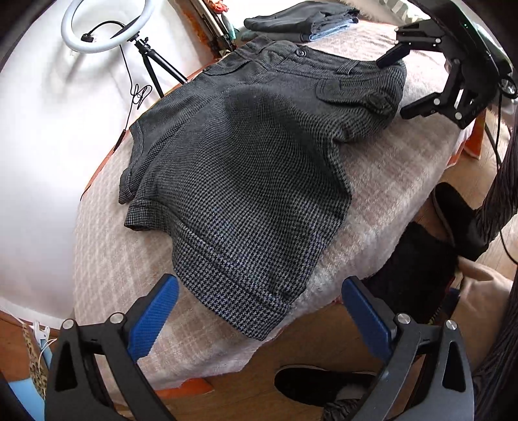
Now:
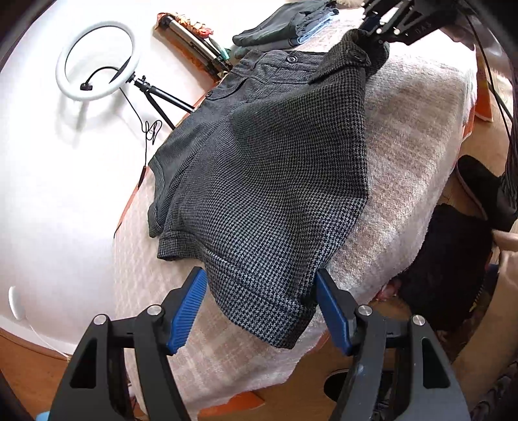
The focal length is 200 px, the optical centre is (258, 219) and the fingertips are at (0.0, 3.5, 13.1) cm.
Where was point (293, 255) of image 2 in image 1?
[272, 244]
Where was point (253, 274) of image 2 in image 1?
[231, 260]
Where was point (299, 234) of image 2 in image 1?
[280, 225]
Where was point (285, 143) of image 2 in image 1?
[278, 132]
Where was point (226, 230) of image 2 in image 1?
[208, 208]
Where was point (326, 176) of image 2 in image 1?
[313, 172]
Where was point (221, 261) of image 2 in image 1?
[199, 241]
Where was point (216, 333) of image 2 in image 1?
[178, 313]
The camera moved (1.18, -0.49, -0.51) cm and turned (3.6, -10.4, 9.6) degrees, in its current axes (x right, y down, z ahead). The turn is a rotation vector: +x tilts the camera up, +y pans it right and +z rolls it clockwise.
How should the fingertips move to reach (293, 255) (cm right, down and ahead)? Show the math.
In image 1: (272, 244)
Lens distortion: small
Corrected for the turn = (272, 244) rotated by (-3.6, 10.4, -9.6) degrees = (315, 252)
Shift in x = 315 - 293 = 22 px
Pixels from centre = 315 - 258 = 57 px
Depth = (focal length * move right - pixels from centre * move ahead) / shift = (200 * 1.18 - 57 * (-0.51)) / 22 = (236 - (-29.07)) / 22 = 265.07 / 22 = 12.0 cm
Right of the camera = (x - centre x) * depth / focal length = (293 - 258) * 12.0 / 200 = 2.1 cm
Down from the camera = (y - centre y) * depth / focal length = (255 - 219) * 12.0 / 200 = 2.2 cm
Offset = (right, down, depth) - fingertips = (2.1, 2.2, 12.0) - (0.0, 3.5, 13.1) = (2.1, -1.3, -1.1) cm
Between the fingers? maybe
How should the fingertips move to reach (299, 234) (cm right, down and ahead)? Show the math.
In image 1: (280, 225)
Lens distortion: small
Corrected for the turn = (280, 225) rotated by (-3.6, 10.4, -9.6) degrees = (320, 231)
Shift in x = 320 - 299 = 21 px
Pixels from centre = 320 - 258 = 62 px
Depth = (focal length * move right - pixels from centre * move ahead) / shift = (200 * 1.18 - 62 * (-0.51)) / 21 = (236 - (-31.62)) / 21 = 267.62 / 21 = 12.7 cm
Right of the camera = (x - centre x) * depth / focal length = (299 - 258) * 12.7 / 200 = 2.6 cm
Down from the camera = (y - centre y) * depth / focal length = (234 - 219) * 12.7 / 200 = 1.0 cm
Offset = (right, down, depth) - fingertips = (2.6, 1.0, 12.7) - (0.0, 3.5, 13.1) = (2.6, -2.5, -0.4) cm
Between the fingers? no
